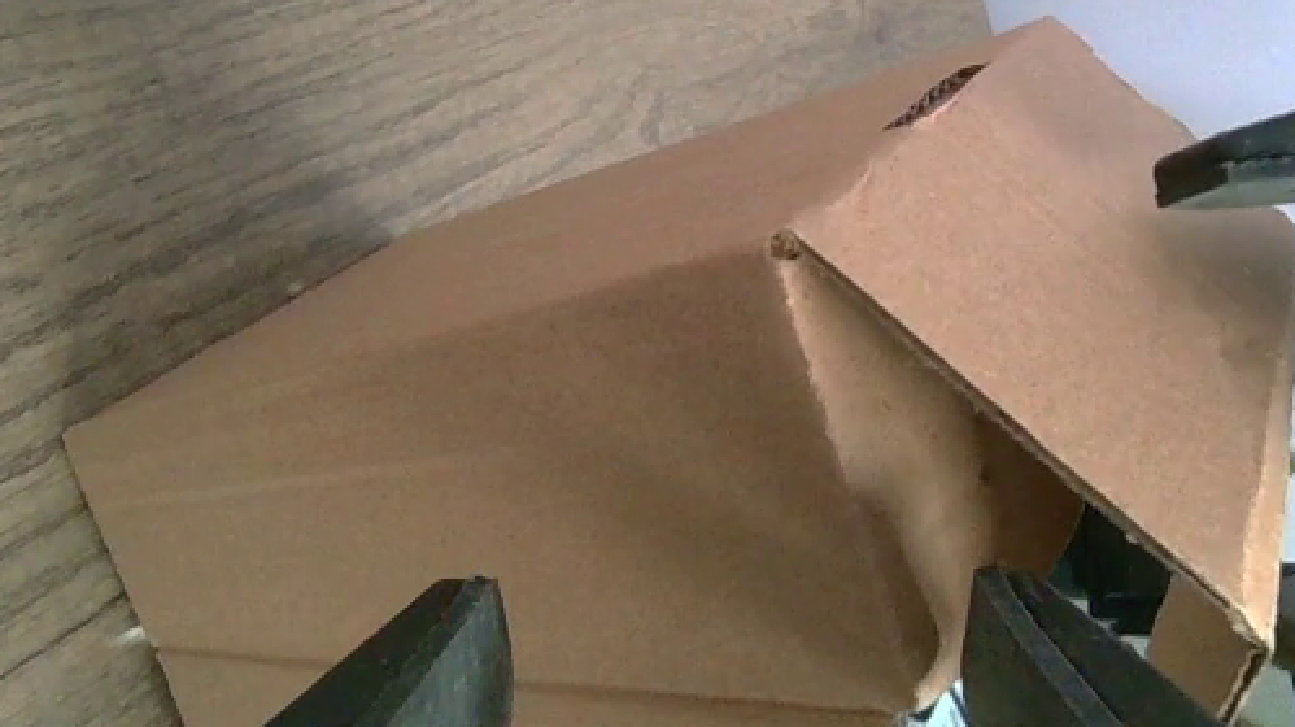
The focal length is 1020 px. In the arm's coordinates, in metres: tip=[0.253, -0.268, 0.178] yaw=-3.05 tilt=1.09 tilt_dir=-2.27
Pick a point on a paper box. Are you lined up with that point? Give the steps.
Paper box: pixel (730, 390)
Going straight down, the gripper lands at: (22, 573)
Error right in the picture ≈ -0.002 m
Error up in the picture ≈ 0.023 m
Picture right, in the arm's axes = (cos(yaw), sin(yaw)) = (cos(-3.05), sin(-3.05)) = (-0.996, -0.091)
Picture up, in the arm's axes = (-sin(yaw), cos(yaw)) = (0.091, -0.996)
Move = error right × picture right + error up × picture up = -0.002 × (-0.996, -0.091) + 0.023 × (0.091, -0.996) = (0.004, -0.023) m
Target = tip + move = (0.253, -0.268) + (0.004, -0.023) = (0.257, -0.291) m
Length of the move = √(0.004² + (-0.023)²) = 0.023 m
Lined up (within 0.02 m)? 0.023 ≥ 0.02, so no
